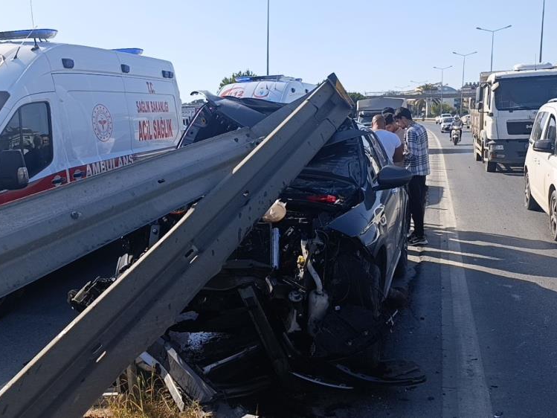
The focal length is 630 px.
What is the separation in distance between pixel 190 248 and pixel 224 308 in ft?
4.96

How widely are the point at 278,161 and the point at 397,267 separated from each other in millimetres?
4147

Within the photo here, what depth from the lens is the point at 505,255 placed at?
333 inches

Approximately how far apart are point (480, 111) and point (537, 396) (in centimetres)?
1712

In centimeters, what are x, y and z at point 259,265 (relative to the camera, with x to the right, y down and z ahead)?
(-12, 36, 396)

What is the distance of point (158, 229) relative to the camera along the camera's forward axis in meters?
4.59

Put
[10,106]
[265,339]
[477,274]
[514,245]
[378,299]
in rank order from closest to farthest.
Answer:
[265,339]
[378,299]
[10,106]
[477,274]
[514,245]

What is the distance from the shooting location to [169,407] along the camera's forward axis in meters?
3.83

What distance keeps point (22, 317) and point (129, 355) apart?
14.3 feet

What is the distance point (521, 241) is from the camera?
9.28 metres

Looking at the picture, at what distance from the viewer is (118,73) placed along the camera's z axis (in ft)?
28.6

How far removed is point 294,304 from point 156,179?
51.0 inches

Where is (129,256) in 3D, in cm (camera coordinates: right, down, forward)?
(-108, 34, 452)

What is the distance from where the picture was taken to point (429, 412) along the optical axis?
4269 mm

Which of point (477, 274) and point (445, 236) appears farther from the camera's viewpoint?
point (445, 236)

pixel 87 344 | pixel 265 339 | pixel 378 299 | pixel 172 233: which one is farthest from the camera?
pixel 378 299

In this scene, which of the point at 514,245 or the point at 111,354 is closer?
the point at 111,354

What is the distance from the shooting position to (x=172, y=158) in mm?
3771

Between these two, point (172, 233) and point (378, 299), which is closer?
point (172, 233)

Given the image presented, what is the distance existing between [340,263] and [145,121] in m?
5.82

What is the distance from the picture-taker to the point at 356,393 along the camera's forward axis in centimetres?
453

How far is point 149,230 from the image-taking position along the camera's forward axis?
4.64 m

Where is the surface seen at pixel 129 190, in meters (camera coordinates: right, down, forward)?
(-0.75, -0.09, 3.15)
